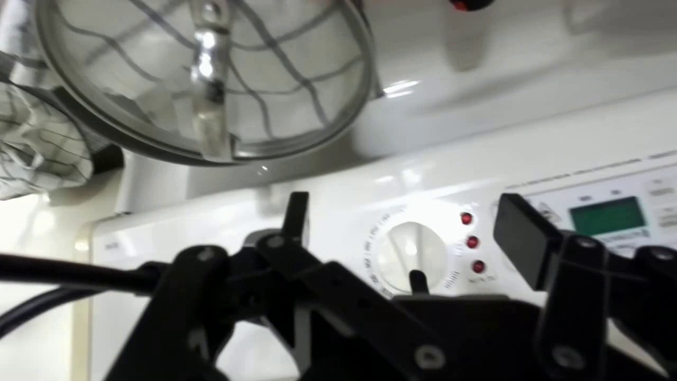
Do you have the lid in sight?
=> yes
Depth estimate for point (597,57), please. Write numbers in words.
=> thirty-eight centimetres
